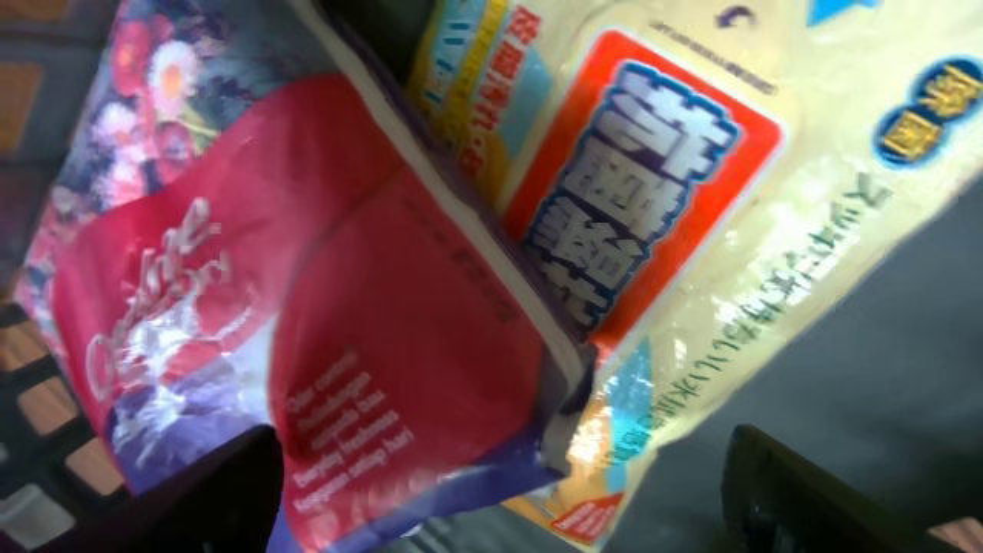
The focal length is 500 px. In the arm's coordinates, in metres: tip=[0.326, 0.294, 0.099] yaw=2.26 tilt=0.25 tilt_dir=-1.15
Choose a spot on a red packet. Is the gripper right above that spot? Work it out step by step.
Red packet: pixel (307, 338)
Going straight down, the gripper lands at: (489, 454)
Offset right in the picture ≈ -0.035 m
Offset up in the picture ≈ 0.021 m
Picture right, in the arm's axes = (cos(yaw), sin(yaw)) = (cos(2.26), sin(2.26)) = (-0.636, 0.772)
Picture up, in the arm's axes = (-sin(yaw), cos(yaw)) = (-0.772, -0.636)
Move = offset right × picture right + offset up × picture up = -0.035 × (-0.636, 0.772) + 0.021 × (-0.772, -0.636) = (0.006, -0.040) m
Goal = tip + move = (0.326, 0.294) + (0.006, -0.040) = (0.332, 0.254) m
Length of the move = √(0.006² + (-0.040)²) = 0.040 m
Lined up (within 0.02 m)? 0.040 ≥ 0.02, so no
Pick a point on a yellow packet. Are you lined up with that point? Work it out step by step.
Yellow packet: pixel (738, 200)
Going straight down, the gripper lands at: (489, 454)
Offset right in the picture ≈ 0.044 m
Offset up in the picture ≈ 0.043 m
Picture right, in the arm's axes = (cos(yaw), sin(yaw)) = (cos(2.26), sin(2.26)) = (-0.636, 0.772)
Picture up, in the arm's axes = (-sin(yaw), cos(yaw)) = (-0.772, -0.636)
Move = offset right × picture right + offset up × picture up = 0.044 × (-0.636, 0.772) + 0.043 × (-0.772, -0.636) = (-0.061, 0.007) m
Goal = tip + move = (0.326, 0.294) + (-0.061, 0.007) = (0.265, 0.301) m
Length of the move = √((-0.061)² + 0.007²) = 0.061 m
Lined up (within 0.02 m)? 0.061 ≥ 0.02, so no
